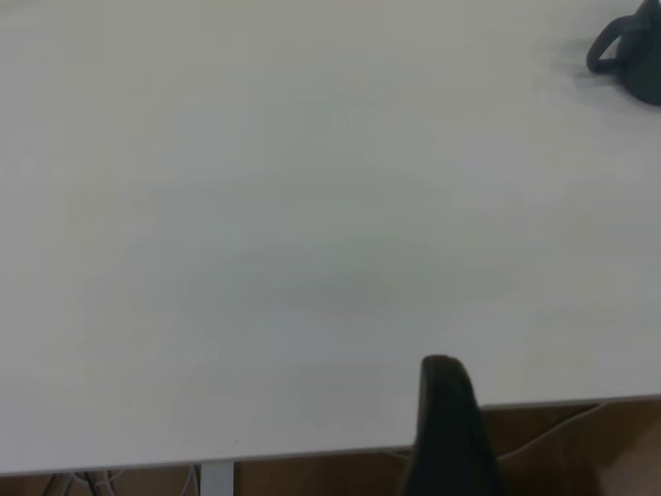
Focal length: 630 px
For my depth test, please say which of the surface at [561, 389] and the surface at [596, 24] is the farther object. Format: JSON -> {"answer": "surface at [596, 24]"}
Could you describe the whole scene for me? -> A mostly empty white tabletop fills the view, with a dark mug partly visible in the upper right corner. A black gripper finger pokes in from the bottom. Beyond the table's edge there is a brown floor with some cables on it.
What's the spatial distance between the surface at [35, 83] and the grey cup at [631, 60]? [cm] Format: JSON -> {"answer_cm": 53.6}
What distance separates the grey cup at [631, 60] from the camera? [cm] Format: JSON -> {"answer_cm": 55.3}
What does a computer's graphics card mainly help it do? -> Draw images on the screen
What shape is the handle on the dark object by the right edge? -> A curved loop
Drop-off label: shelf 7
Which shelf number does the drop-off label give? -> Shelf 7
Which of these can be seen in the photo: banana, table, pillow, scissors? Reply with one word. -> Table
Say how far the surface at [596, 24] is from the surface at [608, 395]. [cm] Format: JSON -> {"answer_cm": 36.4}
